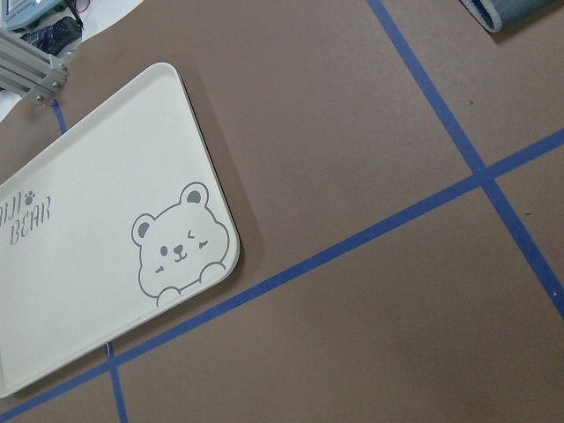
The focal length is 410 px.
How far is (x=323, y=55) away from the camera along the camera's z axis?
38.1 cm

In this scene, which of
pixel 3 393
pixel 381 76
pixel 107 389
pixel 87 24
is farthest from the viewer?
pixel 87 24

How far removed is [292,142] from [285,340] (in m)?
0.177

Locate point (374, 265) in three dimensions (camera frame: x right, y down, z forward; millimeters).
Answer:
(72, 44, 324)

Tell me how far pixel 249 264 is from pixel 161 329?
0.115 metres

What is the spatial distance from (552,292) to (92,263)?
435mm

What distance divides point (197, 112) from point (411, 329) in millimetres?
300

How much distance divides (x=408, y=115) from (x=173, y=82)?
266 mm

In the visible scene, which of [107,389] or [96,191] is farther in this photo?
[96,191]

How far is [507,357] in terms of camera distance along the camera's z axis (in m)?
0.274

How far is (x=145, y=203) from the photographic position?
0.441 meters

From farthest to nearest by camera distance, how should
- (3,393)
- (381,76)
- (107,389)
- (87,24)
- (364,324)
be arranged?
(87,24), (3,393), (107,389), (381,76), (364,324)

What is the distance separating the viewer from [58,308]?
1.533 feet

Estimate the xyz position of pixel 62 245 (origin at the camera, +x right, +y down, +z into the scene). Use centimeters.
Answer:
(-26.4, 4.2, 48.7)

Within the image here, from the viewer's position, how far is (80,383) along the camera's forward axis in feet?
1.427

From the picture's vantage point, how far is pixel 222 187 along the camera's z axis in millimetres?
403

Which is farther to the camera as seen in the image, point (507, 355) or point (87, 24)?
point (87, 24)

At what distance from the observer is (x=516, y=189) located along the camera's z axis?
0.291 meters

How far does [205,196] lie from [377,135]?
17.7 cm

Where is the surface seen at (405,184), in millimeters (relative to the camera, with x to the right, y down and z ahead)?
(98, -20, 325)

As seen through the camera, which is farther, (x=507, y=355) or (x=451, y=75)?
(x=451, y=75)

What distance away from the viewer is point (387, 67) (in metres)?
0.352

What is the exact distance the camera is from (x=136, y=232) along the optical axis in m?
0.439
